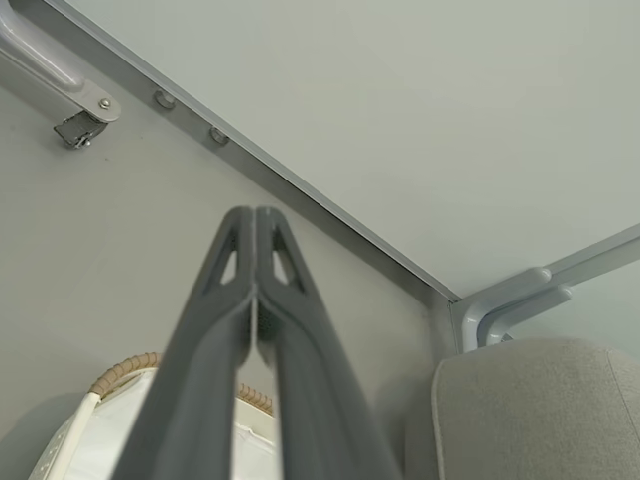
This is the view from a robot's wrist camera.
The spot at (x=474, y=75) or the spot at (x=559, y=287), which one's closer?

The spot at (x=474, y=75).

Between the spot at (x=352, y=4) and the spot at (x=559, y=287), what's the distance?

It comes to 64.5 cm.

I want to know how far the spot at (x=397, y=269) is from the camera.

It's 104.7 cm away.

How far into the scene is the spot at (x=352, y=4), counting from the camera?

The depth is 58.6 cm.

Say whether the spot at (x=306, y=53) is located less than 50 cm from the camera that shot this.

no

What is the distance between the camera and the spot at (x=146, y=52)?

64.4 cm or so.

Straight-line distance, the spot at (x=306, y=53) to the spot at (x=474, y=75)?

They're about 22.3 cm apart.

how far away is the spot at (x=517, y=216) from the camera in this shot

About 83.4 cm.

